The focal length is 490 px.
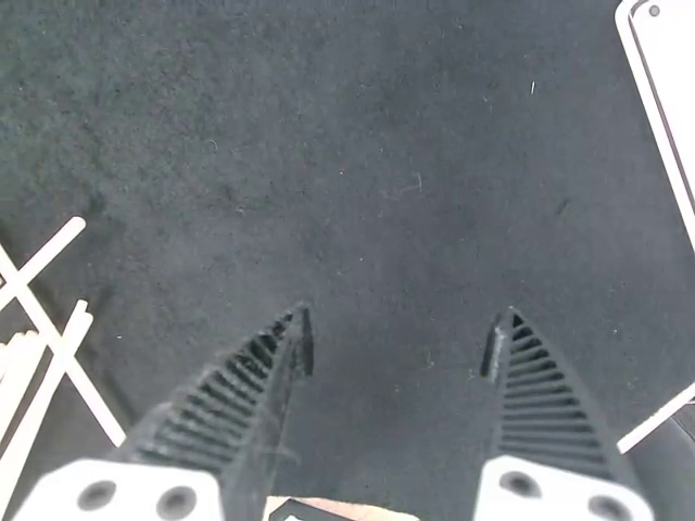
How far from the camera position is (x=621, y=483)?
75mm

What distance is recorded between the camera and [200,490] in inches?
2.94

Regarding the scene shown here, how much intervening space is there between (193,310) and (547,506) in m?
0.181

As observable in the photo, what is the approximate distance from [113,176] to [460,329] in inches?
6.69

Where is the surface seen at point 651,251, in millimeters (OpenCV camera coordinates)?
(141, -1, 225)

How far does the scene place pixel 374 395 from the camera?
230mm

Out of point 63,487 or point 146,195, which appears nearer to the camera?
point 63,487

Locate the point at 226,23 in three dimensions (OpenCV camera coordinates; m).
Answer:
(-0.049, -0.098, 0.211)

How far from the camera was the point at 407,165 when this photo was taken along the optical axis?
0.717 feet

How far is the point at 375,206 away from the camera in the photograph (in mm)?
221

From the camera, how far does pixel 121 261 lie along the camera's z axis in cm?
22.1

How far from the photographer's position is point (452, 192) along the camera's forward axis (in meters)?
0.220

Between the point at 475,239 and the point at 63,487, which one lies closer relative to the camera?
the point at 63,487

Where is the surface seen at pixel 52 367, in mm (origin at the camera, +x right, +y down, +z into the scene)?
(-128, 51, 220)

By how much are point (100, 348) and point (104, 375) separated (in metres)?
0.012

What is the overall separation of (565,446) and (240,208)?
0.168m

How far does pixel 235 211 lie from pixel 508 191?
4.82 inches

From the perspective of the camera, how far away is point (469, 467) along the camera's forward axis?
236 mm

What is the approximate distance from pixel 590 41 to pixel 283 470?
0.776 feet

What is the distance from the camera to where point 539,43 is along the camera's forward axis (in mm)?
213
